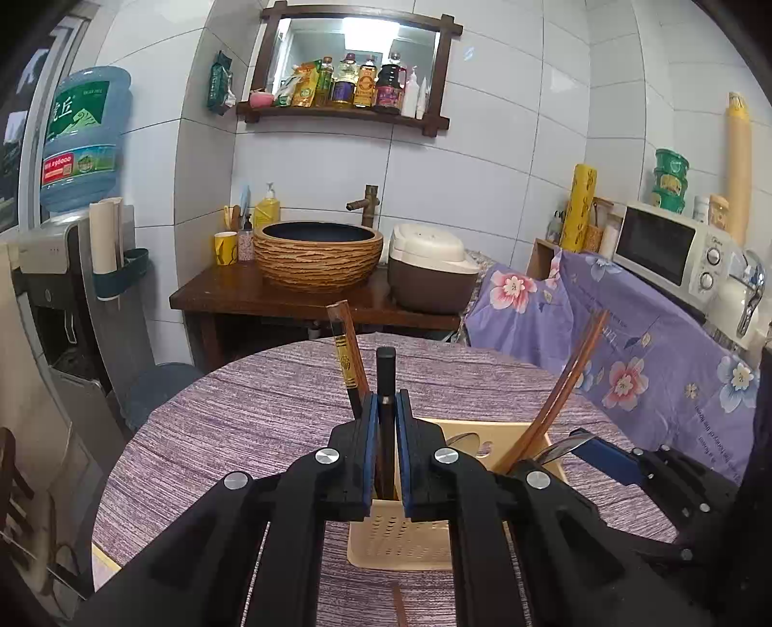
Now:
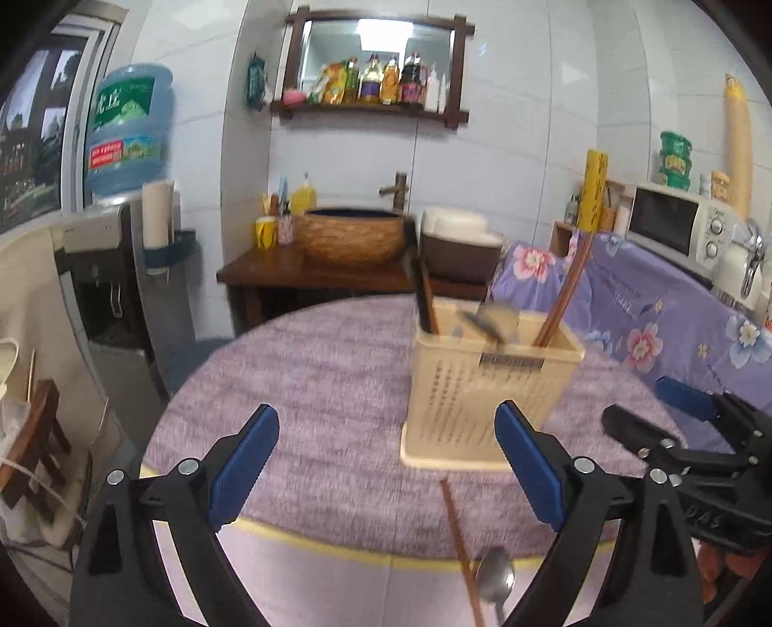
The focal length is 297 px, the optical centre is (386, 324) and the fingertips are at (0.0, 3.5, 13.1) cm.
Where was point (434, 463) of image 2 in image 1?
[383, 567]
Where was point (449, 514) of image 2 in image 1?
[399, 619]
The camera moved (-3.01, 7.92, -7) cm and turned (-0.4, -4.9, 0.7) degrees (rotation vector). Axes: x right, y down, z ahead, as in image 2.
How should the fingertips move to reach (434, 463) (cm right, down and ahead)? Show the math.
In image 1: (383, 567)
Lens distortion: too large to triangulate
Estimated depth ≈ 27.9 cm
Right of the camera ≈ 4.9 cm
Down from the camera ≈ 14.4 cm
From the fingertips = (right, down, depth) - fingertips = (4.9, 14.4, 27.9) - (0.0, 3.5, 13.1) = (4.9, 10.9, 14.8) cm
If I closed now, would that point be between the fingertips? no
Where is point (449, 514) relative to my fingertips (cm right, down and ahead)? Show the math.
In image 1: (399, 619)
Lens distortion: too large to triangulate
Estimated depth ≈ 22.8 cm
Right of the camera ≈ 5.7 cm
Down from the camera ≈ 17.5 cm
From the fingertips = (right, down, depth) - fingertips = (5.7, 17.5, 22.8) - (0.0, 3.5, 13.1) = (5.7, 14.0, 9.7) cm
If I closed now, would that point be between the fingertips? no
